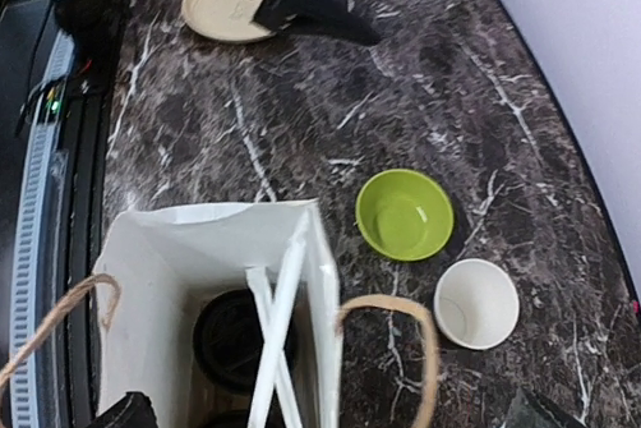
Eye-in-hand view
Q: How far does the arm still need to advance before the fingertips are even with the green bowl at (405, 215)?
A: About 16.2 inches.
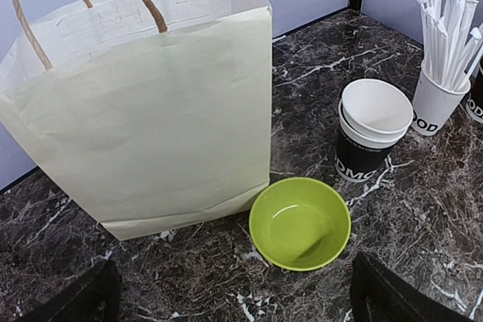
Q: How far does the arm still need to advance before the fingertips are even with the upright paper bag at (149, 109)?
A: About 4.7 inches.
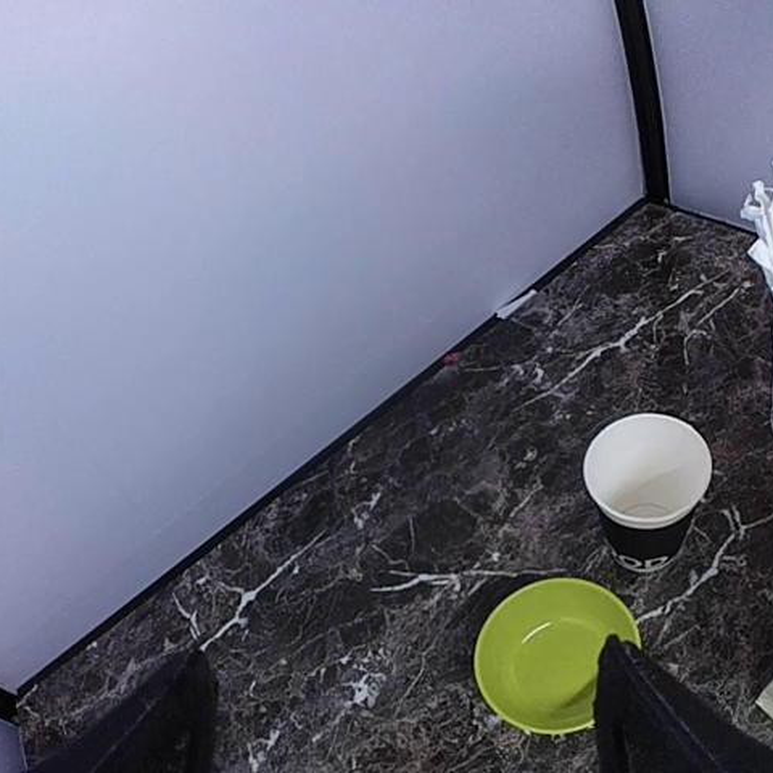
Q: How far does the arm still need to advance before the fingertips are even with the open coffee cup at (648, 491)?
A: About 9.9 inches.
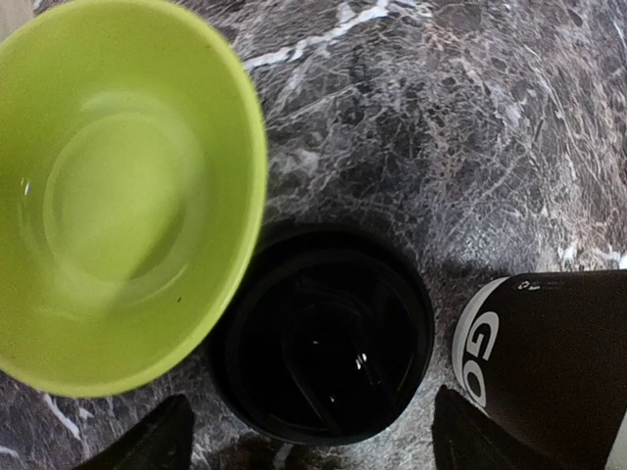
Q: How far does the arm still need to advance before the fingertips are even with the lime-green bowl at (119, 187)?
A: About 1.7 inches.
